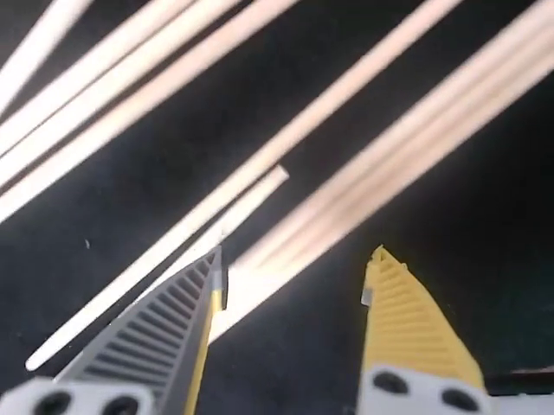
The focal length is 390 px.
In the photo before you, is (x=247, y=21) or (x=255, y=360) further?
(x=255, y=360)

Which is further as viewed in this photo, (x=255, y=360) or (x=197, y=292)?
(x=255, y=360)

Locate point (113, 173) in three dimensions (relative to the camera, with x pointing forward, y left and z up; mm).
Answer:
(123, 48, 9)

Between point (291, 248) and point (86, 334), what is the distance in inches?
3.32

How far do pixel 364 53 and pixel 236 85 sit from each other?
0.037 metres

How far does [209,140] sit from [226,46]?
0.027m

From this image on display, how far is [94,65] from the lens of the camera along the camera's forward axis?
10.9cm

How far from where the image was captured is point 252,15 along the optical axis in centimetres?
10.4

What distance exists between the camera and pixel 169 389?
0.077 meters

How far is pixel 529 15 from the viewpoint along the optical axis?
0.105 m

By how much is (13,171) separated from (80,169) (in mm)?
20

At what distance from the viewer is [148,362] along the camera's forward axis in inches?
3.27

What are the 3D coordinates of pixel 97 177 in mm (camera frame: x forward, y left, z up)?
(124, 53, 8)

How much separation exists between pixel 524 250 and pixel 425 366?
76 mm

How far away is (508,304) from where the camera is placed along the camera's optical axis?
0.460ft

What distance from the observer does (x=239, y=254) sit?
134 millimetres

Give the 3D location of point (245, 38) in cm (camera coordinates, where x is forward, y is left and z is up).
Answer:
(10.7, 0.6, 4.4)

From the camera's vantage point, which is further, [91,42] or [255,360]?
[255,360]

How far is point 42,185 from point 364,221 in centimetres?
10.3

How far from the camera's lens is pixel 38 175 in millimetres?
123

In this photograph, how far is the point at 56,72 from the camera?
11.2cm
